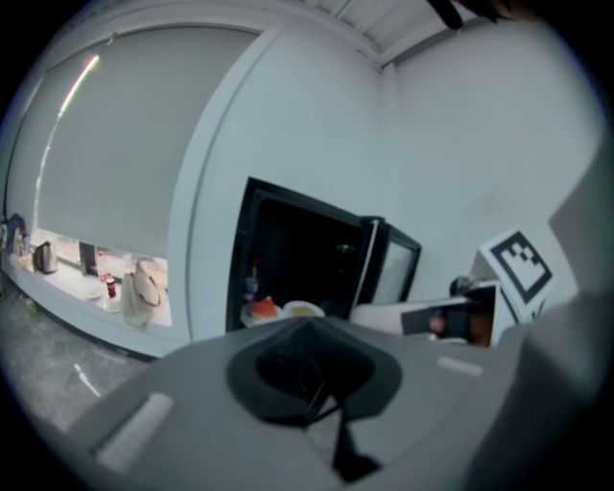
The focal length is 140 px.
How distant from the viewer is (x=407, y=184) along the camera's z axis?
2.217 ft

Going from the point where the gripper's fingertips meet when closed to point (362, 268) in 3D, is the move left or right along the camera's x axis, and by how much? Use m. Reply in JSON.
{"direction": "right", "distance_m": 0.158}

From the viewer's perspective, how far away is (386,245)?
0.376m

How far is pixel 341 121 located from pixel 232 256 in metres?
0.941

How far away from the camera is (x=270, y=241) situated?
0.602m

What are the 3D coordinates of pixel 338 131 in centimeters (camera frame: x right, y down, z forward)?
(17.2, -65.7, 69.8)

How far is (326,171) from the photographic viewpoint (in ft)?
2.325

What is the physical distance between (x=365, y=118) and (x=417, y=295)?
1.129 meters

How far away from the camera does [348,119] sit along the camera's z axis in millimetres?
711

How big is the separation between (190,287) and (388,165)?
4.181 feet

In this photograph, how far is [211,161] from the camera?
50.6cm

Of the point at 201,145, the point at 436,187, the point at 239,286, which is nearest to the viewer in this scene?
the point at 239,286

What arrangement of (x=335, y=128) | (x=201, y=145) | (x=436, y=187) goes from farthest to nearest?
(x=335, y=128) > (x=436, y=187) > (x=201, y=145)

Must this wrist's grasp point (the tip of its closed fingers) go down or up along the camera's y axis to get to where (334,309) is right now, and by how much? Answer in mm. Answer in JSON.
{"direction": "down", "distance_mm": 171}

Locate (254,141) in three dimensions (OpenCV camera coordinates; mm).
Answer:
(-245, -478, 555)

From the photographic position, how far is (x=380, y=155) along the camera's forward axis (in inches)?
32.25

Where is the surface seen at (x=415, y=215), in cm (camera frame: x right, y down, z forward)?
(54.9, -15.6, 63.2)

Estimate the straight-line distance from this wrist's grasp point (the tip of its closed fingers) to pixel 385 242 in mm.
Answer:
342

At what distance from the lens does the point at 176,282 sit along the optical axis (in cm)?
50.5

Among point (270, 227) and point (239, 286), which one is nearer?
point (239, 286)

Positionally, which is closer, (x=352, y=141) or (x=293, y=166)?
(x=293, y=166)

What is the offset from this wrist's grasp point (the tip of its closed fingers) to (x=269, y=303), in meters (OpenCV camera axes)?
(-0.129, 0.125, 0.311)

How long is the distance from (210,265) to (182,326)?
370 mm

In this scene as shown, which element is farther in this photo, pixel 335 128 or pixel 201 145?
pixel 335 128

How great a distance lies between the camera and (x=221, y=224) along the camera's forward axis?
56.5 cm

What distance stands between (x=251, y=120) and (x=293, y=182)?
0.370 m

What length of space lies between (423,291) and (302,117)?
105.5 centimetres
